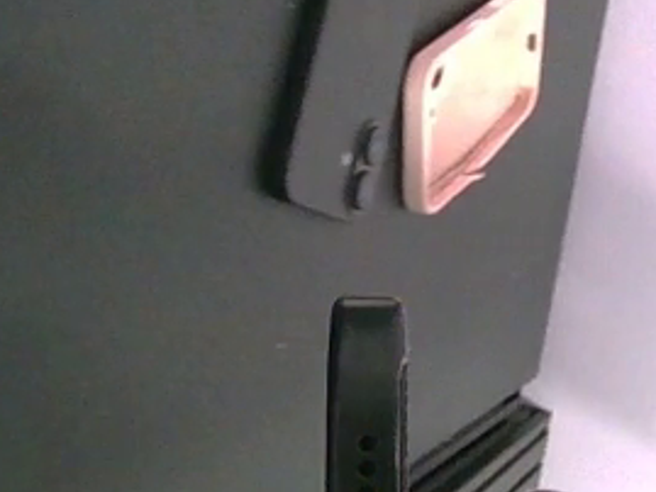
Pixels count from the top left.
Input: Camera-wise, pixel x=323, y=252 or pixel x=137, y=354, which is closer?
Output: pixel x=137, y=354
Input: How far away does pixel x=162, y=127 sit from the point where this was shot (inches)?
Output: around 10.5 in
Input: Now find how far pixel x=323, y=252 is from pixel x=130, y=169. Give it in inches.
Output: around 4.8 in
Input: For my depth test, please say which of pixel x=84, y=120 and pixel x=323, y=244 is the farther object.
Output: pixel x=323, y=244
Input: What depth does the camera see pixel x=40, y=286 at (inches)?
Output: around 9.4 in
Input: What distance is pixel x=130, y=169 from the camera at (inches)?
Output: around 10.2 in
